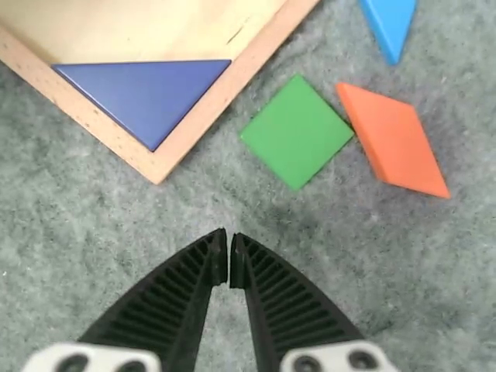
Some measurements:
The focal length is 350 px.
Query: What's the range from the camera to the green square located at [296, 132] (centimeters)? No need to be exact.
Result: Somewhere near 15 centimeters.
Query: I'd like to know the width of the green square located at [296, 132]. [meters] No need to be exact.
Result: Approximately 0.04 meters.
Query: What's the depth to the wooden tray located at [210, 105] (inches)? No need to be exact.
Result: Roughly 6 inches from the viewpoint.
